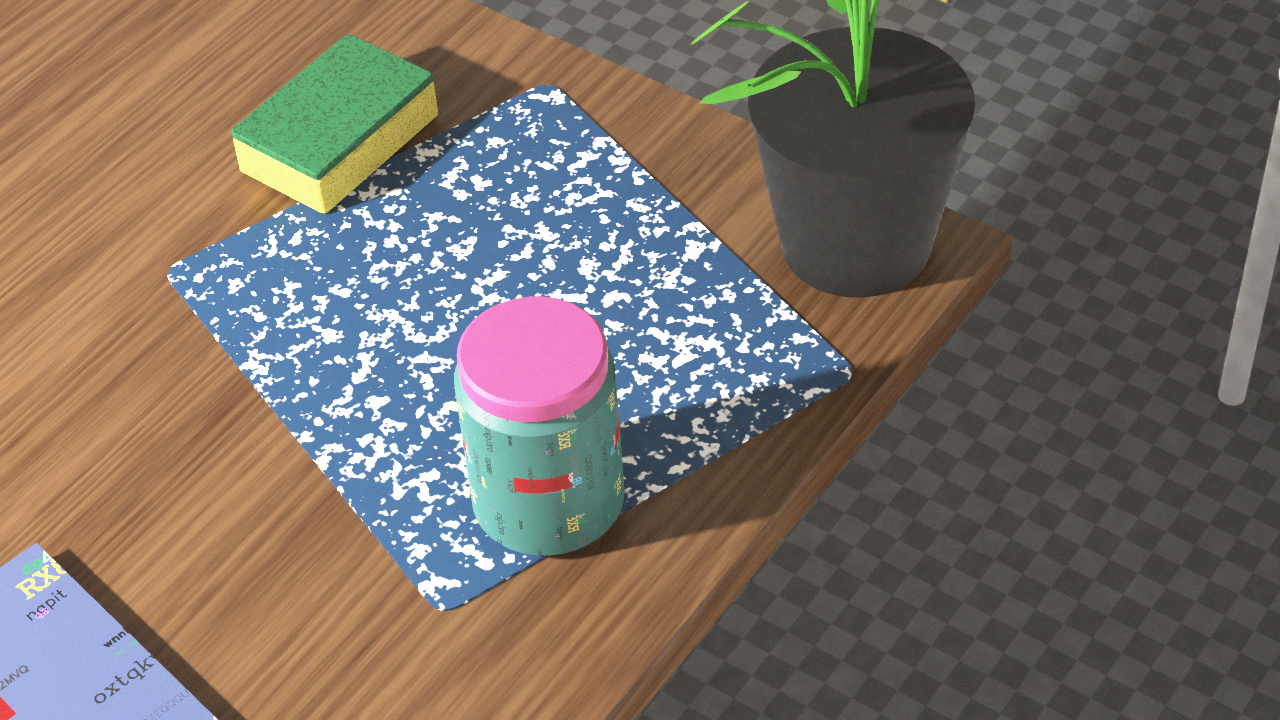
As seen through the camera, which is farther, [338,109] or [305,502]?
[338,109]

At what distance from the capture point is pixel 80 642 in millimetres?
1212

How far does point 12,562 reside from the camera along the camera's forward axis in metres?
1.249

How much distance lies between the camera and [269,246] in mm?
1415

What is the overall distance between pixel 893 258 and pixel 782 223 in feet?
0.218

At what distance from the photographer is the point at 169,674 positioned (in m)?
1.197

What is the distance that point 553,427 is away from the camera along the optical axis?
1171 mm

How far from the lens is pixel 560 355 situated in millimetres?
1179

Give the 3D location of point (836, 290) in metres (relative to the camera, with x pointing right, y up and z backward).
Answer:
(0.114, 0.040, -1.366)

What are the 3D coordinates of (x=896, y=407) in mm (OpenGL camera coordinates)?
(272, -50, -2505)

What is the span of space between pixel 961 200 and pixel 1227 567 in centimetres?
57.5

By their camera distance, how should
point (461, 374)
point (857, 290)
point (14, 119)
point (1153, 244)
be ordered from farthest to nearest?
point (1153, 244) → point (14, 119) → point (857, 290) → point (461, 374)

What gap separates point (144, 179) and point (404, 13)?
0.215 metres

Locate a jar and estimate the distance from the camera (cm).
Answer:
[540, 425], 117.0 cm

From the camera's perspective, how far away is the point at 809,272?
1.365 meters

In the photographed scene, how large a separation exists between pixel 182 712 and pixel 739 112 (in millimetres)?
1748

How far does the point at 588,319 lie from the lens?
1.195m

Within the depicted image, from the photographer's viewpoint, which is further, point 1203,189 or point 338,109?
point 1203,189
